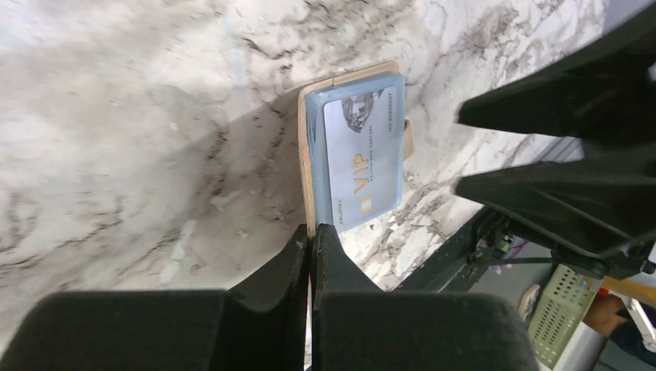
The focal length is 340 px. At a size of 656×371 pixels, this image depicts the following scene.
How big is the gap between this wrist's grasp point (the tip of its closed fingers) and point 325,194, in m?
0.054

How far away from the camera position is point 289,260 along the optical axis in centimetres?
9.9

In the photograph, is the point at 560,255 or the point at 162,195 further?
the point at 560,255

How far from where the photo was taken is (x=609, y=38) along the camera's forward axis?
0.163 meters

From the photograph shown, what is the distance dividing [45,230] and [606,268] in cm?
47.1

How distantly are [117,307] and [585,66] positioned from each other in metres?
0.213

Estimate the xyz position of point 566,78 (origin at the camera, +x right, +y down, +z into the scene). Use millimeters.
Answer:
(123, -58, 173)

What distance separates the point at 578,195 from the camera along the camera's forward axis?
0.518 ft

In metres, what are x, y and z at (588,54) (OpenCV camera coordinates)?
(0.130, -0.068, 0.167)

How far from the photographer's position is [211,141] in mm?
158

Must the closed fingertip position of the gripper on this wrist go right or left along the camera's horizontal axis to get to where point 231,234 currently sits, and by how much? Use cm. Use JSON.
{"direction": "left", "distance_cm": 4.7}

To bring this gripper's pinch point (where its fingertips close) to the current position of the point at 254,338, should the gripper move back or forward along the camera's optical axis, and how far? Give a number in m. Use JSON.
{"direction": "back", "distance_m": 0.105}

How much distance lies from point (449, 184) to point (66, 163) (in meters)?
0.300

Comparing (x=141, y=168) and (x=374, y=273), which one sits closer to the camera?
(x=141, y=168)

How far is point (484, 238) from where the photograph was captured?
1.373 feet

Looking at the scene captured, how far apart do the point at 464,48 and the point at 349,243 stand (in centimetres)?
18.5

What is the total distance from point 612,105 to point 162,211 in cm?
24.0

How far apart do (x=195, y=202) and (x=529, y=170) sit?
16.1 cm

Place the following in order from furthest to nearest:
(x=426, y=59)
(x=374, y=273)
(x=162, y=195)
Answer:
(x=374, y=273) > (x=426, y=59) > (x=162, y=195)

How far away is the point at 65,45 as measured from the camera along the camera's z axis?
0.114 metres

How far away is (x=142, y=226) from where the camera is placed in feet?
0.492

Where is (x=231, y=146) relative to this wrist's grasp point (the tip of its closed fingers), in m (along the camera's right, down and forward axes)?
(-0.042, -0.040, 0.017)

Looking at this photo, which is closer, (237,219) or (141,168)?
(141,168)

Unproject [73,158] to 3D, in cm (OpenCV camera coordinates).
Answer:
(-9.7, -1.2, 12.5)

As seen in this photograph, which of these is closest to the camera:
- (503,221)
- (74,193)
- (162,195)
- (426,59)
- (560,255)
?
(74,193)

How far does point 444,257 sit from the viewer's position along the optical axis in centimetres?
37.9

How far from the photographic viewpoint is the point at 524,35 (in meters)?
0.337
